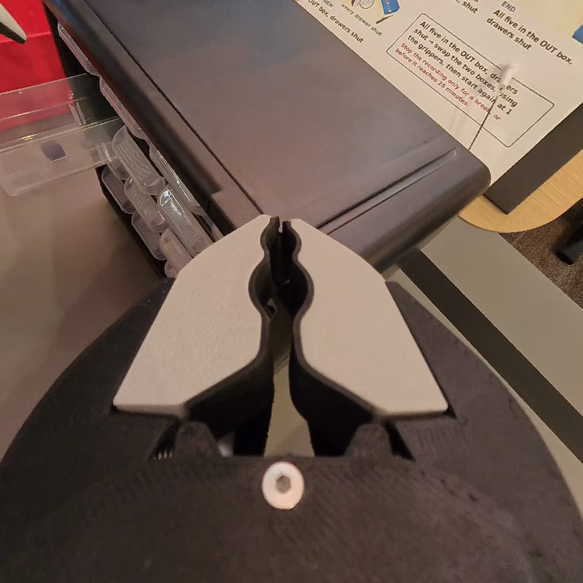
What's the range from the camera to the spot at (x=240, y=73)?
18.0 centimetres

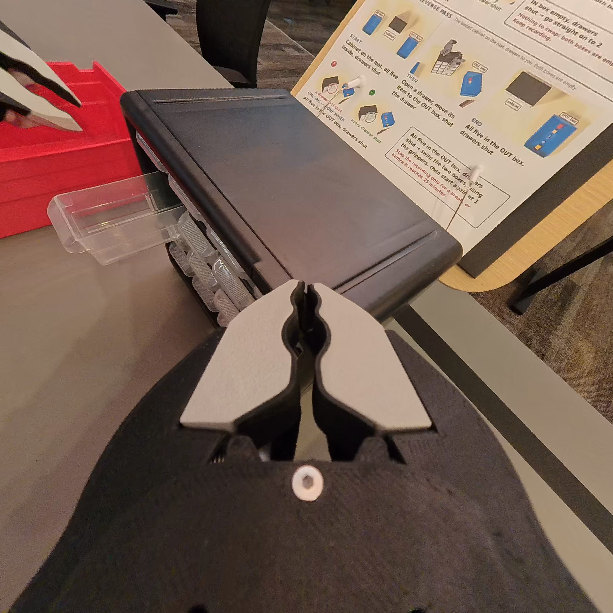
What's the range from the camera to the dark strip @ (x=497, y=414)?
38.1 centimetres

